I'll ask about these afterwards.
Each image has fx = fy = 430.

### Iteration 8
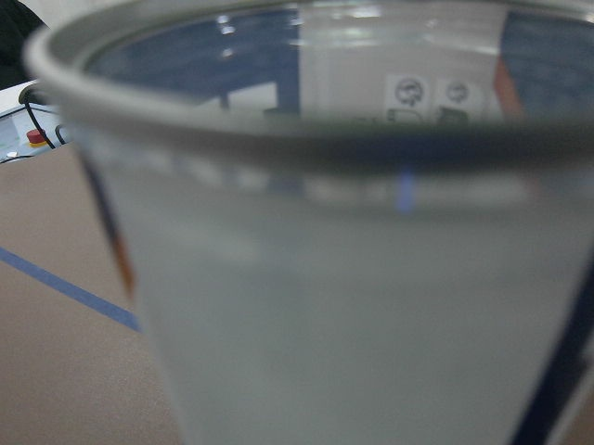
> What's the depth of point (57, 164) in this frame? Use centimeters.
49.2
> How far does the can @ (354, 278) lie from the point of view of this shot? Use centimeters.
16.1

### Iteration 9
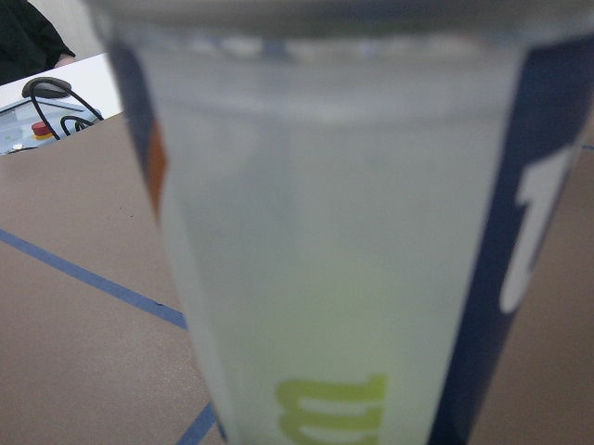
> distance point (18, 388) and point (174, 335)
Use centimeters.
9.1
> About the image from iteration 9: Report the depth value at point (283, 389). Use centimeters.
14.8
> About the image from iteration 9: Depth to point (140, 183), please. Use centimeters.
43.5
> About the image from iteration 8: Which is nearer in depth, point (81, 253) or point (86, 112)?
point (86, 112)
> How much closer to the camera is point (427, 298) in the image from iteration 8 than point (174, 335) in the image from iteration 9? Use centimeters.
11.2
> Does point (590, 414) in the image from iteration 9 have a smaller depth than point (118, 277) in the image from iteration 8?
Yes.
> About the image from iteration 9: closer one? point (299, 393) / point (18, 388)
point (299, 393)
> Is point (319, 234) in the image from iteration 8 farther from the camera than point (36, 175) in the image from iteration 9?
No.
